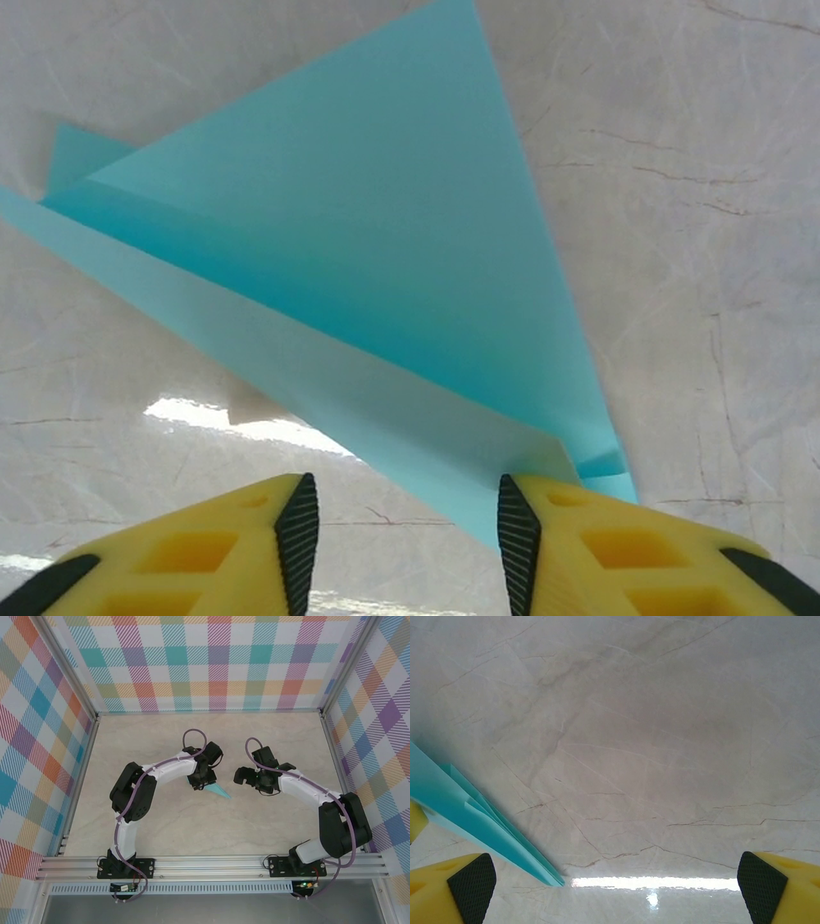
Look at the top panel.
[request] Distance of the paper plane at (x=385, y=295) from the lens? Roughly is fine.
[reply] 4 in
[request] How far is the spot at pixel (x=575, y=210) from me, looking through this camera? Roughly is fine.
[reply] 4 in
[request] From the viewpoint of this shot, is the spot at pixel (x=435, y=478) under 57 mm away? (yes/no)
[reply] no
